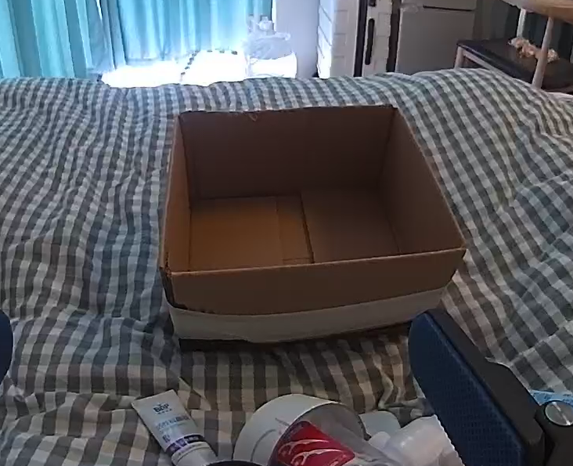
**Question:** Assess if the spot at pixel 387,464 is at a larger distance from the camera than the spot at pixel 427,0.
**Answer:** no

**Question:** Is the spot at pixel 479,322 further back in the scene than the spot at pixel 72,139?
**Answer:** no

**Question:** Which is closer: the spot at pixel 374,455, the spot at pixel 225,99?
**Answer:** the spot at pixel 374,455

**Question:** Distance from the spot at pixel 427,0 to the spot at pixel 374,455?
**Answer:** 213.8 centimetres

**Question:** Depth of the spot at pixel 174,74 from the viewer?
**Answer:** 228.0 centimetres

